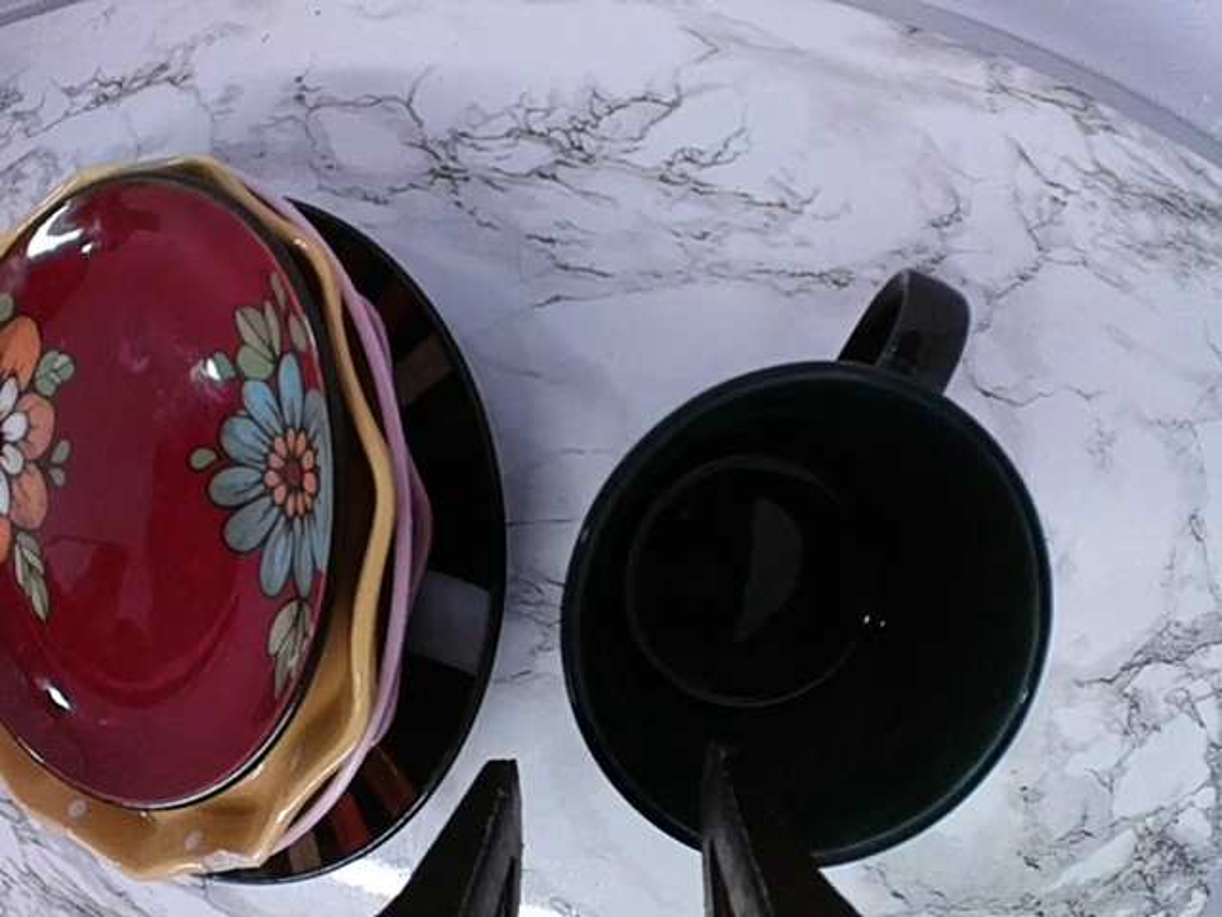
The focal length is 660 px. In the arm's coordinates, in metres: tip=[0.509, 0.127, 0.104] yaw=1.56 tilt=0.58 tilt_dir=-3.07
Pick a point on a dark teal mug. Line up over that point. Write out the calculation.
Dark teal mug: pixel (821, 595)
Where the gripper would land: (612, 767)
Offset right in the image ≈ 0.058 m
Offset up in the image ≈ 0.020 m
Image right, in the arm's axes = (cos(yaw), sin(yaw)) = (cos(1.56), sin(1.56)) = (0.011, 1.000)
Image up, in the arm's axes = (-sin(yaw), cos(yaw)) = (-1.000, 0.011)
Move = offset right · image right + offset up · image up = 0.058 · (0.011, 1.000) + 0.020 · (-1.000, 0.011) = (-0.019, 0.058) m
New position = tip + move = (0.509, 0.127) + (-0.019, 0.058) = (0.490, 0.185) m
Distance to move = √((-0.019)² + 0.058²) = 0.061 m
Already lined up (within 0.02 m)? 0.061 ≥ 0.02, so no
